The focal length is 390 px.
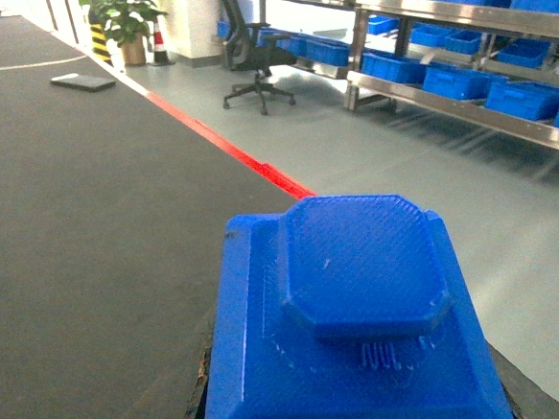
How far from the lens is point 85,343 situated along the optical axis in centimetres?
37.2

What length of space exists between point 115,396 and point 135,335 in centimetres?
6.4

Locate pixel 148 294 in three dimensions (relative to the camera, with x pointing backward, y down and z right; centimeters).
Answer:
(-42.8, 9.4, -14.4)

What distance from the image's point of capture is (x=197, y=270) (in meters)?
0.464

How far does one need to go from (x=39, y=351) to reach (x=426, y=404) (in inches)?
15.99

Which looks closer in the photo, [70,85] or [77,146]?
[77,146]

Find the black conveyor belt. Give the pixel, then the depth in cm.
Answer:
[87,222], 54.5 cm

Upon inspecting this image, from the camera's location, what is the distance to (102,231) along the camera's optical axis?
1.729 ft

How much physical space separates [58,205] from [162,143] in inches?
10.11

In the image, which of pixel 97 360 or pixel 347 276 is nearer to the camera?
pixel 347 276

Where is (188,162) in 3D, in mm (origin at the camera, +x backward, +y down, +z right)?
(-716, -85, -166)

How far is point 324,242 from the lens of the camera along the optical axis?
0.068 metres

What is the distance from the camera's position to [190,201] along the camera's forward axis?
59.9 cm

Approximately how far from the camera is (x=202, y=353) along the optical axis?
0.223 ft

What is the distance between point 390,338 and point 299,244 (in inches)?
0.85

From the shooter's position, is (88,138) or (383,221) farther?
(88,138)

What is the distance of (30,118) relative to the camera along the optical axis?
89.0 cm

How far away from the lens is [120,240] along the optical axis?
0.513 m
